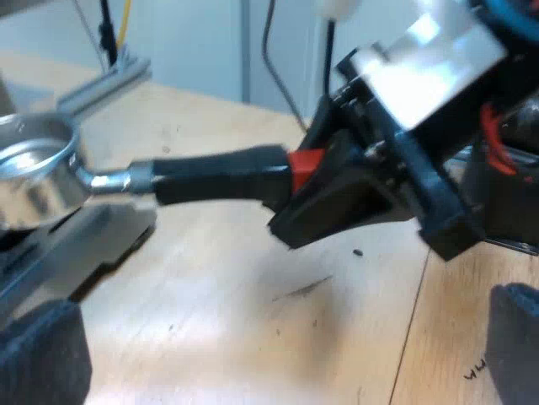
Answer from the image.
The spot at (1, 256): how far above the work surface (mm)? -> 57 mm.
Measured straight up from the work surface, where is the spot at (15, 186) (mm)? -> 172 mm.
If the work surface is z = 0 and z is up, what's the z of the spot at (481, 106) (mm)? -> 232 mm.
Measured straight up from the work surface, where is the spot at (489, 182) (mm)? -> 67 mm.
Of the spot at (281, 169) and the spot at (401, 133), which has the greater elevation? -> The spot at (401, 133).
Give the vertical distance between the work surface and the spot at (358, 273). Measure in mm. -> 0 mm.
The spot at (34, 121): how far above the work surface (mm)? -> 169 mm.
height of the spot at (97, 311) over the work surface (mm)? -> 0 mm.
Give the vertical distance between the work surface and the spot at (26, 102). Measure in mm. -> 80 mm.
